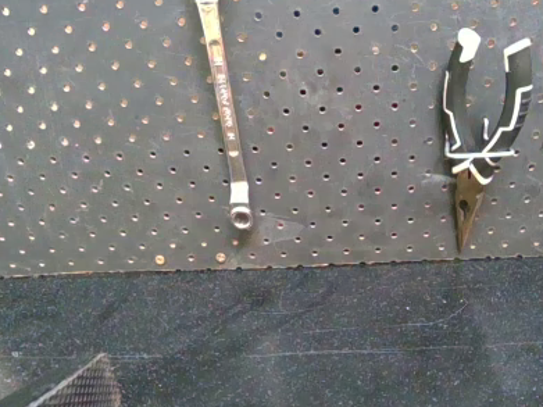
(1) In the picture from the camera on the wrist, what's the up/down difference between the wrench near x=224, y=99 and the gripper's direction line in inches? Answer in JSON. Positive means up.
Solution: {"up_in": 0.2}
(2) Does reaching the pegboard near x=54, y=99 mean moving the hand left or right? Answer in JSON.
Solution: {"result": "left"}
(3) how far left or right do the fingers have to go to be in line with the wrench near x=224, y=99
Use inches. Answer in JSON. Count right as positive.
Solution: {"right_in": -3.2}
(4) How far should I advance the hand so its fingertips are level with the wrench near x=224, y=99 in inches? Answer in JSON.
Solution: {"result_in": 9.2}
(5) How far away along the pointing direction is the pegboard near x=54, y=99 from the gripper fingertips in inches? Answer in JSON.
Solution: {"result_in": 9.6}
